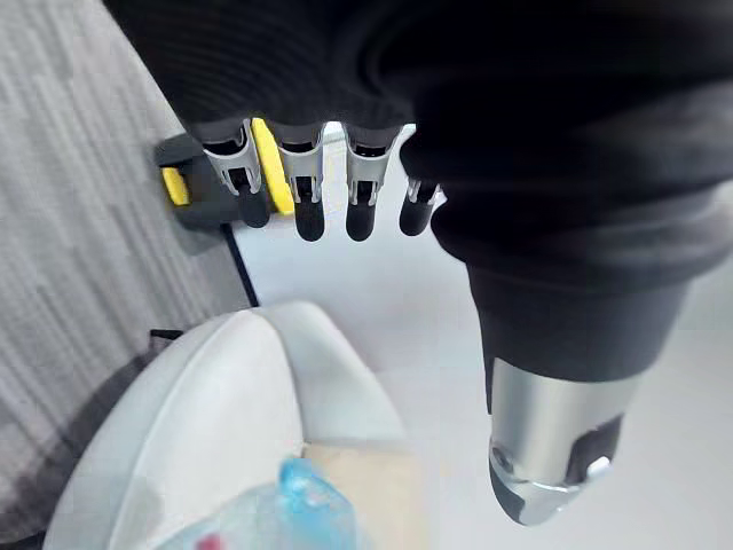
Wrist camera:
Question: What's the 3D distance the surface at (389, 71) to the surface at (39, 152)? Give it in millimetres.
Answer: 1070 millimetres

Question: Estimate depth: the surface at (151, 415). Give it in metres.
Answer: 0.606 metres

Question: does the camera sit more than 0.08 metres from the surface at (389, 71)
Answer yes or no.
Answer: No

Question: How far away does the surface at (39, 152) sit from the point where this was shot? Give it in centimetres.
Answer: 76.3 centimetres

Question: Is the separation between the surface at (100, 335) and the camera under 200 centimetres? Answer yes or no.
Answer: Yes

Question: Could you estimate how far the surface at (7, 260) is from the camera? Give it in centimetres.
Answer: 66.9 centimetres

